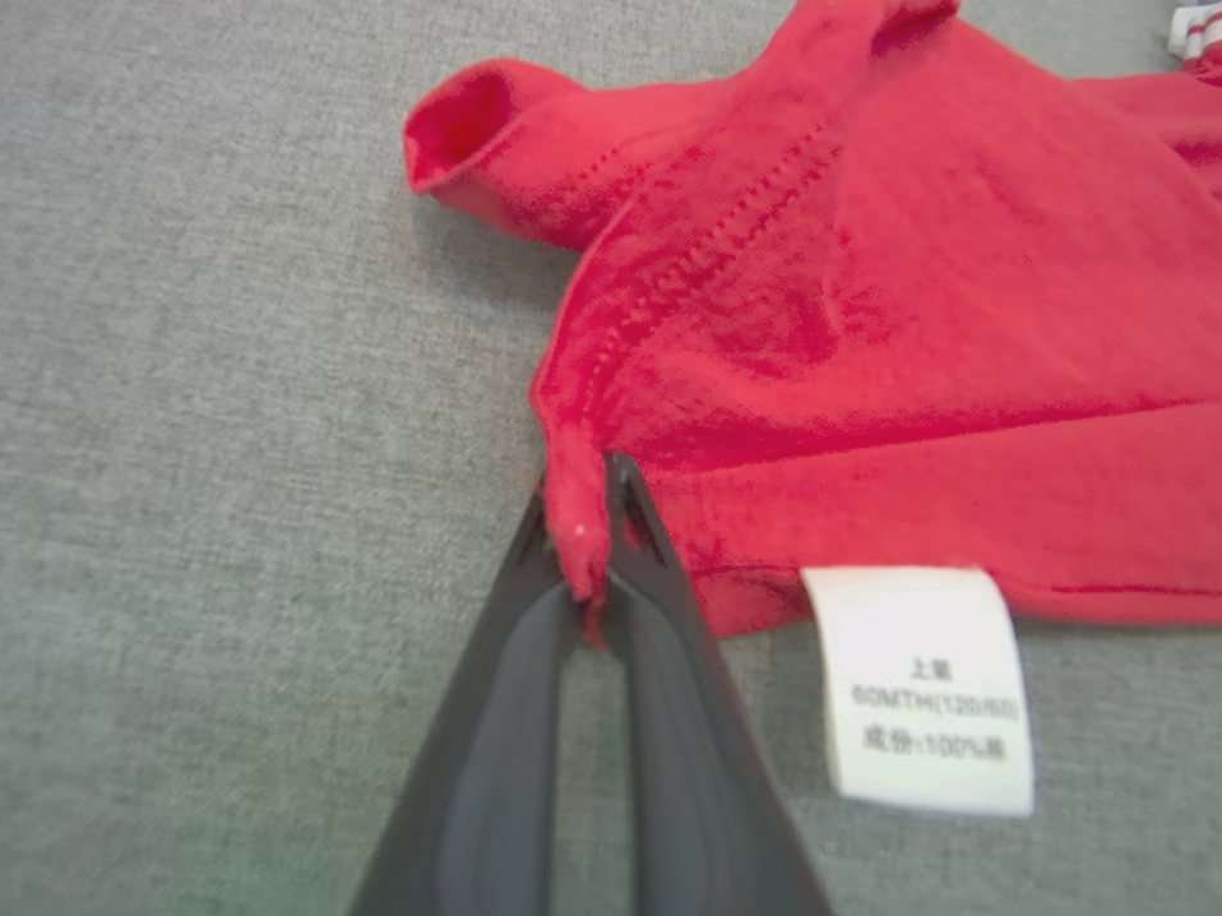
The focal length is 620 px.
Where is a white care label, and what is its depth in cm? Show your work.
Position in the image: (925, 689)
Edge pixels: (905, 566), (936, 812)
Apparent span = sqrt((936 - 905)**2 + (812 - 566)**2) = 248 px
True span ~ 3.2 cm
Depth = focal length * true span / apparent span = 620 * 3.2 / 248 = 8.0 cm
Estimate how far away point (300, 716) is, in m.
0.09
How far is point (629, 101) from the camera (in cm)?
10.5
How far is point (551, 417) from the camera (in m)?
0.10
